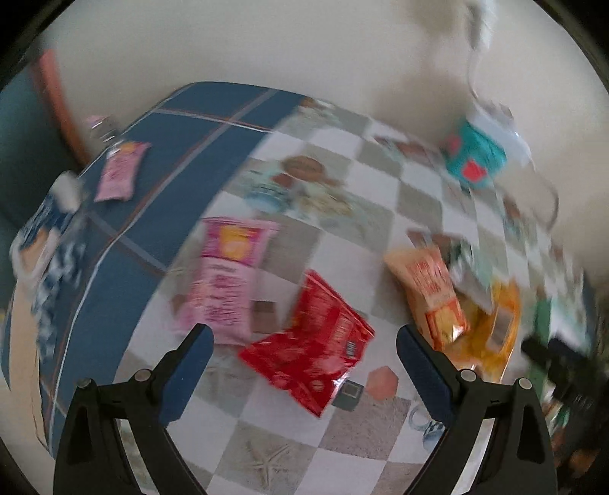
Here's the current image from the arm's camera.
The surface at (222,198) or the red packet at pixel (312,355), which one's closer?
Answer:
The red packet at pixel (312,355)
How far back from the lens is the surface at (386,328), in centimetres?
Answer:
19.1 centimetres
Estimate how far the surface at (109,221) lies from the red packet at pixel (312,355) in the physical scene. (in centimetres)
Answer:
26.4 centimetres
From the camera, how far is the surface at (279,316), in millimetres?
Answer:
186 millimetres
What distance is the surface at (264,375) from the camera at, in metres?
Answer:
0.139 metres
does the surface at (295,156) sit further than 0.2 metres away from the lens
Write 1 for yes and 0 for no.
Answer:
1
